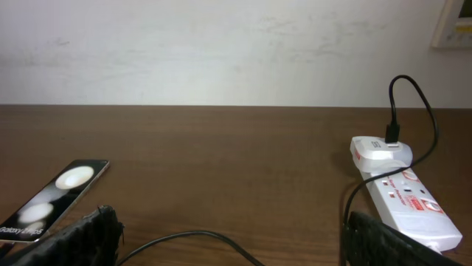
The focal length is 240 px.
- How far do the fingertips need to slide left or right to match up with the adapter at (380, 151)?
- From here, 7.9 inches to the right.
- Estimate how much forward motion is left before the fingertips draw level with the adapter at (380, 151).
- Approximately 8.6 inches.
